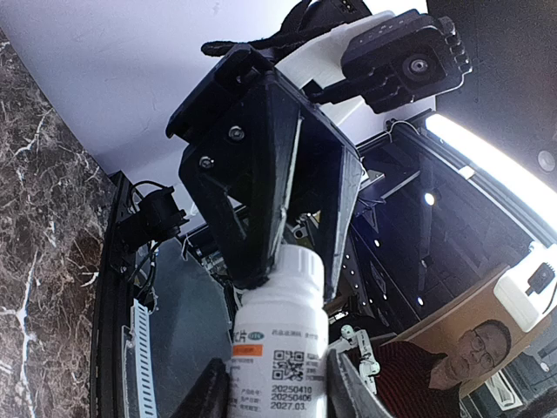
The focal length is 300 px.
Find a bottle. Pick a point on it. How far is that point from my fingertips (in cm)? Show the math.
Where the fingertips would meet: pixel (278, 368), depth ≈ 9.2 cm
Bottle: pixel (281, 324), depth ≈ 8.6 cm
Forward = object depth - fingertip depth = 8.6 - 9.2 = -0.6 cm
Right of the fingertips ≈ 0.1 cm
Down from the fingertips ≈ -2.0 cm
Total distance = sqrt(forward^2 + right^2 + down^2) = sqrt((-0.6)^2 + 0.1^2 + (-2.0)^2) = 2.1 cm
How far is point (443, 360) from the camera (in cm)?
85.3
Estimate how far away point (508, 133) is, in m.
2.281
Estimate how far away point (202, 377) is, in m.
0.077
